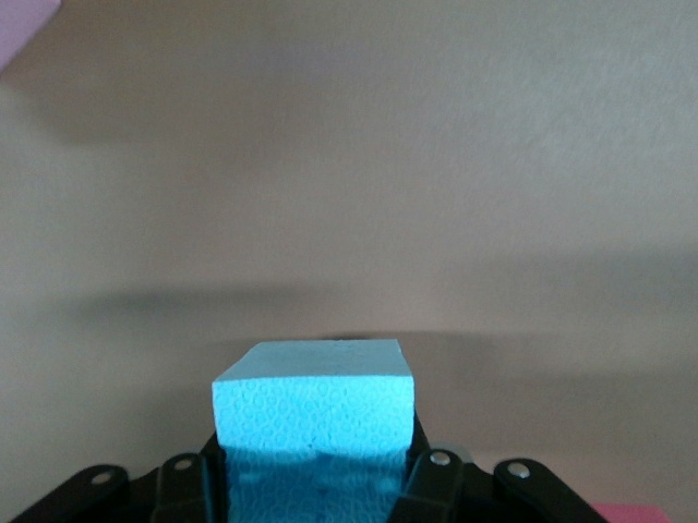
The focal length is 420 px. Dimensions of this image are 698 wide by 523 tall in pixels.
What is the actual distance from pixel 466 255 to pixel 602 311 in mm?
71

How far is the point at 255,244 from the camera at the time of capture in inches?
8.74

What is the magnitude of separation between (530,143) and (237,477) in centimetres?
18.5

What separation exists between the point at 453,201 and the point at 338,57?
9.0 cm

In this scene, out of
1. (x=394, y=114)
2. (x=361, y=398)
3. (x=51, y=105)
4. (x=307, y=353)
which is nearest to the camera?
(x=361, y=398)

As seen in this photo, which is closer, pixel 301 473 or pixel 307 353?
pixel 301 473

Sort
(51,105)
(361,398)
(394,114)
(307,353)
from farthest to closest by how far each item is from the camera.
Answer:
(51,105) > (394,114) > (307,353) > (361,398)

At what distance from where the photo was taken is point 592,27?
18.9cm

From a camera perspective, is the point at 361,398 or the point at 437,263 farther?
the point at 437,263

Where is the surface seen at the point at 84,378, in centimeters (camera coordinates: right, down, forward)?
(-15.7, 6.8, 24.6)

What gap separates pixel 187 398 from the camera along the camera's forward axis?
0.239 metres

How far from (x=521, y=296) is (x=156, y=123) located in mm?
208

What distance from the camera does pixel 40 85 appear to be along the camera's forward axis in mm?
225

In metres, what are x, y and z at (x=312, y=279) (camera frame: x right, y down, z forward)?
(-0.020, 0.008, 0.221)

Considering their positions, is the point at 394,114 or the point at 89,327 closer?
the point at 394,114

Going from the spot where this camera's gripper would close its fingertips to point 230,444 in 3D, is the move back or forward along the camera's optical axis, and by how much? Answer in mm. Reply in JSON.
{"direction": "back", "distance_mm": 42}

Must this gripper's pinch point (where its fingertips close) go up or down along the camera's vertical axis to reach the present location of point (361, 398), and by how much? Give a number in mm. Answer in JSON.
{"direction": "up", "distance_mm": 22}

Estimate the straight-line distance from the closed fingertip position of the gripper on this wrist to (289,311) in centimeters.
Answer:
7.3

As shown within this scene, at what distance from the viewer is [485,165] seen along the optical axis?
20.3 centimetres

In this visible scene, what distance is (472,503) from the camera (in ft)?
0.336

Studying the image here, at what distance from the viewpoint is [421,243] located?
21.1 centimetres

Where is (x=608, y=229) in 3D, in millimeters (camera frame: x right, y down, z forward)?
(122, -16, 199)

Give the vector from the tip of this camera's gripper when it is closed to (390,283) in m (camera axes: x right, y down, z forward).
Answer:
(0.031, -0.049, 0.052)

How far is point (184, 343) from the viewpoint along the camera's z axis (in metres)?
0.235

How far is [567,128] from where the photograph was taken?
0.196 m

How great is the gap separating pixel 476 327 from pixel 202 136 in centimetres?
17.1

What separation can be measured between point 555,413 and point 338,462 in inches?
5.67
